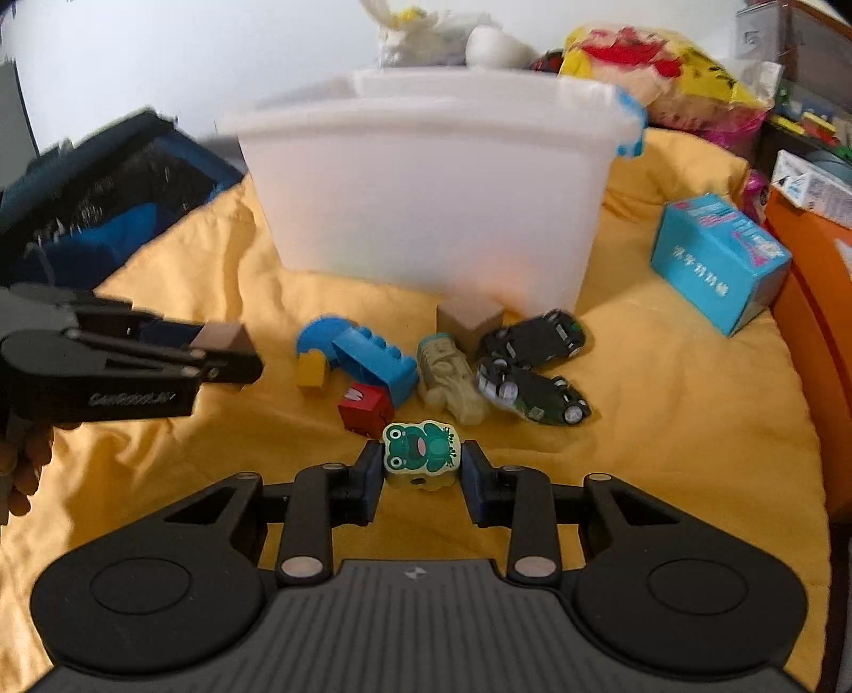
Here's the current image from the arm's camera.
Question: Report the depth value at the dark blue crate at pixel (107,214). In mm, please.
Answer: I'd say 508 mm.

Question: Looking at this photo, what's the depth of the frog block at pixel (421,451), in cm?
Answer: Maybe 12.6 cm.

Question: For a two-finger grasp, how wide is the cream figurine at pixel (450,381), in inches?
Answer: 1.2 in

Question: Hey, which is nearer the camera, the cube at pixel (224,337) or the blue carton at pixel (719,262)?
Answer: the cube

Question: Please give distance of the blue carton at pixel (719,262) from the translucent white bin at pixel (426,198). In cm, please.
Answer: ~21.6 cm

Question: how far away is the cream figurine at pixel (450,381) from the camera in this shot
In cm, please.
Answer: Close to 20.3 cm.

